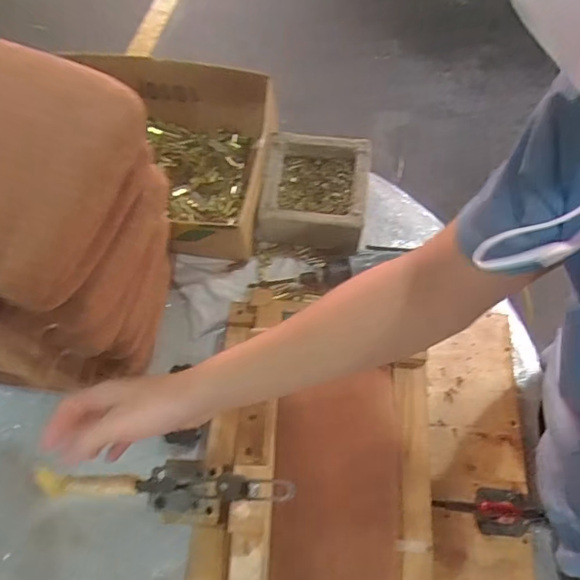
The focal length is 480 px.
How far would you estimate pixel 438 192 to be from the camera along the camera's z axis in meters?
1.740

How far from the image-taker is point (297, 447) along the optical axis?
1.930ft

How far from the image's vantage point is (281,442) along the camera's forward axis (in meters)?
0.586

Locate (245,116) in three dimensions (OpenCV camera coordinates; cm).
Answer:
(-7.9, -30.7, 88.9)

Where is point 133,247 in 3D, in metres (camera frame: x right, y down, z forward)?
(-0.149, -0.040, 0.470)

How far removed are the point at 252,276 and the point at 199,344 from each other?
135 millimetres

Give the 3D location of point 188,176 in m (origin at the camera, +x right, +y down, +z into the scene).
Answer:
(-0.171, -0.190, 0.839)

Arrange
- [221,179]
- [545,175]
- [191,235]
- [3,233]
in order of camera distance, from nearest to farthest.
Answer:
1. [545,175]
2. [3,233]
3. [191,235]
4. [221,179]

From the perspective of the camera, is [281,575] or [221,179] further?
[221,179]

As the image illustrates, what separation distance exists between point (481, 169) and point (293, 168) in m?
1.152

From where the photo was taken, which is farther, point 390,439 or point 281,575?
point 390,439

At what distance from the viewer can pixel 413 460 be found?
60.8 cm

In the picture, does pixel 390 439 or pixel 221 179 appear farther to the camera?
pixel 221 179

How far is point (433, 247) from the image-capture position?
0.423 metres

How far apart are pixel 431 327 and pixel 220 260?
43.1 centimetres

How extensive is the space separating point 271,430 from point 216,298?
0.264 metres

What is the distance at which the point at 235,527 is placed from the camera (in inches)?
19.87

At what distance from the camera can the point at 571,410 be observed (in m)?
0.384

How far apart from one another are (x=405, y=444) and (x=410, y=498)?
2.58 inches

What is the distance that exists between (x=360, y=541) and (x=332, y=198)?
0.507 m

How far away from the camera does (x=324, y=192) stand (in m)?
0.808

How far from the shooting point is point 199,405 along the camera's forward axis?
43.5cm

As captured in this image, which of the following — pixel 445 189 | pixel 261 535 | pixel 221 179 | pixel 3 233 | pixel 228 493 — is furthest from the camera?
pixel 445 189
